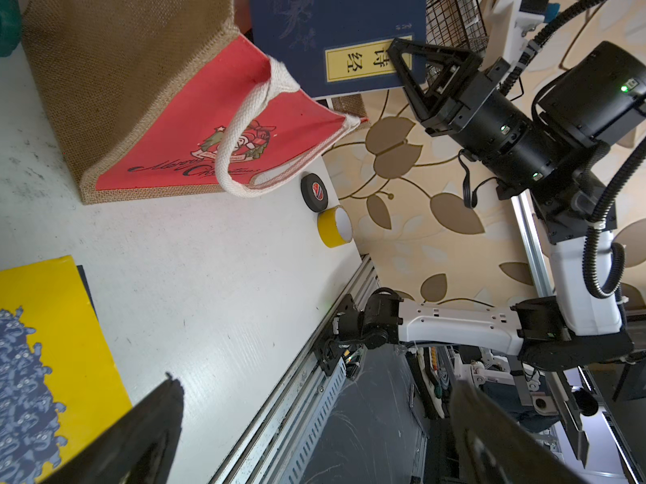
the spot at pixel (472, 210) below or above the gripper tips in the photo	above
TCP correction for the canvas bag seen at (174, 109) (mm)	left 112, then up 79
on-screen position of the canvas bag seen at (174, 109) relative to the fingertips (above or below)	above
